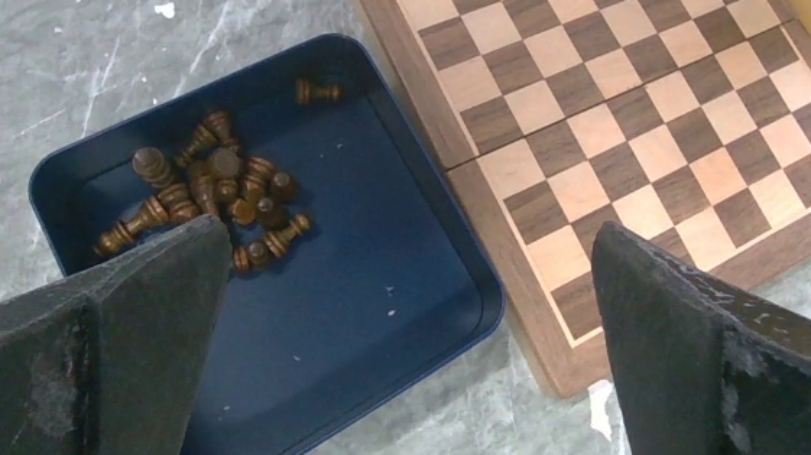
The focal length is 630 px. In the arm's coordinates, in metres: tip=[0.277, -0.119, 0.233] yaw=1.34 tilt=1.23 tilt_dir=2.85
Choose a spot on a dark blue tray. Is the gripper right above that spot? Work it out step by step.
Dark blue tray: pixel (378, 301)
Where the gripper would land: (354, 312)
Gap right in the image ~ 0.013 m
Gap up in the image ~ 0.007 m
Image right, in the arm's axes = (cos(yaw), sin(yaw)) = (cos(1.34), sin(1.34)) = (0.229, 0.973)
Image up, in the arm's axes = (-sin(yaw), cos(yaw)) = (-0.973, 0.229)
Move = gap right * image right + gap up * image up = 0.013 * (0.229, 0.973) + 0.007 * (-0.973, 0.229) = (-0.004, 0.014) m
Goal = tip + move = (0.277, -0.119) + (-0.004, 0.014) = (0.273, -0.105) m
Distance to move = sqrt((-0.004)**2 + 0.014**2) = 0.015 m
Lined up (within 0.02 m)? 0.015 < 0.02, so yes
